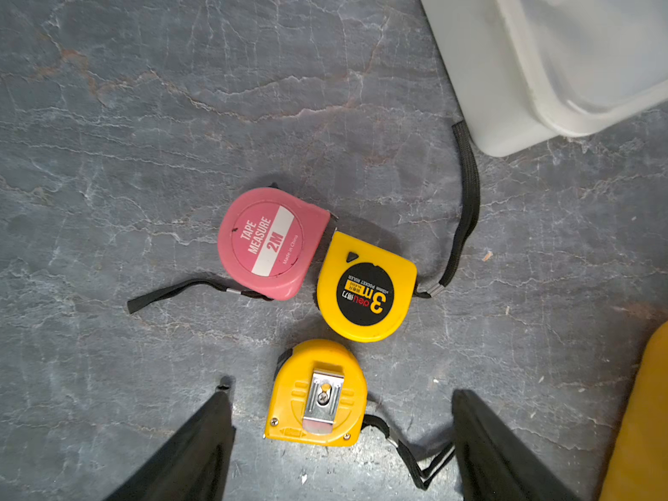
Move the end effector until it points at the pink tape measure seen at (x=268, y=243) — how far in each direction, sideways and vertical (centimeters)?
left: 4.2 cm; up: 1.4 cm
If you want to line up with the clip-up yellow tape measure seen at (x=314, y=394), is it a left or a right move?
left
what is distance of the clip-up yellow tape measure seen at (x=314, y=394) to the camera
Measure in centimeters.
16.8 cm
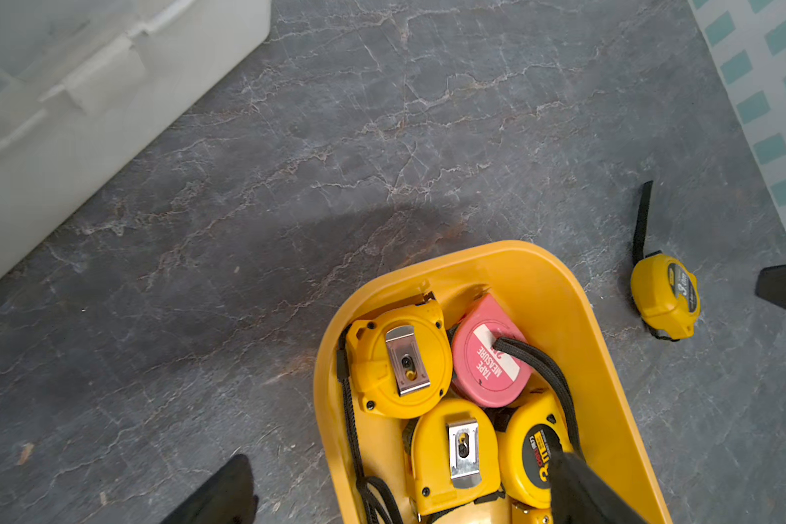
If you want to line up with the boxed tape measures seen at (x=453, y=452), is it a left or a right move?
right
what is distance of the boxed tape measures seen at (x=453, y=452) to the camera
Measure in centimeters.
19.0 cm
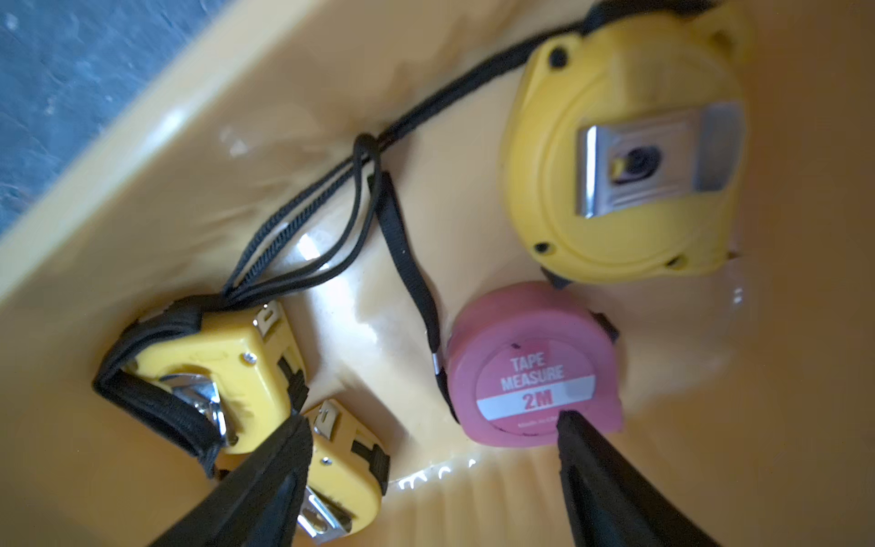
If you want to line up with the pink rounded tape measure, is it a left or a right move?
right
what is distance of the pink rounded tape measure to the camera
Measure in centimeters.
10.3 cm
